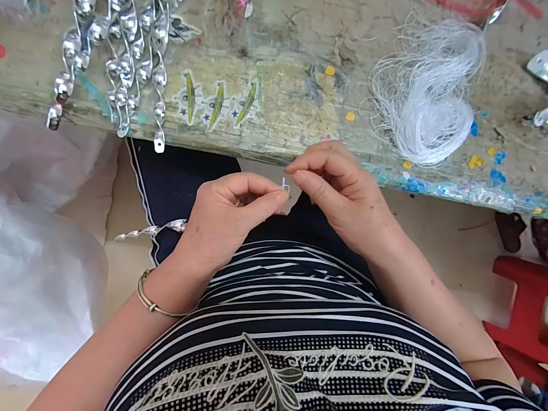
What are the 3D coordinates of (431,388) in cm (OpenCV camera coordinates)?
(10.2, 11.9, 16.0)

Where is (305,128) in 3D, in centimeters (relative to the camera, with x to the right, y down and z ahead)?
(4.0, -9.8, 31.5)

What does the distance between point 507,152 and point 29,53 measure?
60.9cm

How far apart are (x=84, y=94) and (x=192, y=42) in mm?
136

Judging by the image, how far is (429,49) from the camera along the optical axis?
31.8 cm

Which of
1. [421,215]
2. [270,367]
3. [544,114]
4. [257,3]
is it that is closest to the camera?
[270,367]

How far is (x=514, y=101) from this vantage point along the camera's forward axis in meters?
0.344

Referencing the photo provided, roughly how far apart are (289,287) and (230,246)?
0.264 feet

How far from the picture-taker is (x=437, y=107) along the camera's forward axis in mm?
314

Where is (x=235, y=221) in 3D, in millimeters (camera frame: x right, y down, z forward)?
(-35, 15, 220)

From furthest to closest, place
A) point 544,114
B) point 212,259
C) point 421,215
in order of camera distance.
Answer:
point 421,215 > point 544,114 > point 212,259

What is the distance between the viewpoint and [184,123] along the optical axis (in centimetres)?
29.6

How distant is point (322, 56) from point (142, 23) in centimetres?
21.0

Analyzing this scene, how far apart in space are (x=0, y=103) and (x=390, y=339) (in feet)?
1.475

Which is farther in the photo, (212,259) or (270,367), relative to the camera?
(212,259)

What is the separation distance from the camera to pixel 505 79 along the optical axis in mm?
342

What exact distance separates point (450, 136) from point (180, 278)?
363mm

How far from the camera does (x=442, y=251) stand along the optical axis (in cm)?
120.5

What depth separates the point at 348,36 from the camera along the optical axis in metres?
0.312

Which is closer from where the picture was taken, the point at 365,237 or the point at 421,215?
the point at 365,237

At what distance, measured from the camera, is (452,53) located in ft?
1.030

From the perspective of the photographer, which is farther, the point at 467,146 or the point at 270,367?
the point at 467,146

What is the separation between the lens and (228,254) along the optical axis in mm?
229
